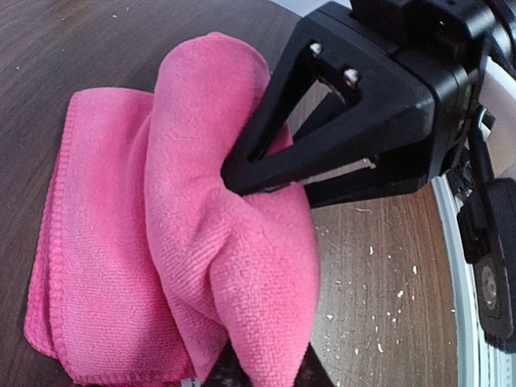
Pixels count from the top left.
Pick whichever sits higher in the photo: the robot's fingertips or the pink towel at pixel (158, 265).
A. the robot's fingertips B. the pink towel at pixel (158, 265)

B

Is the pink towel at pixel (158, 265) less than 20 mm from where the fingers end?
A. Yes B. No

B

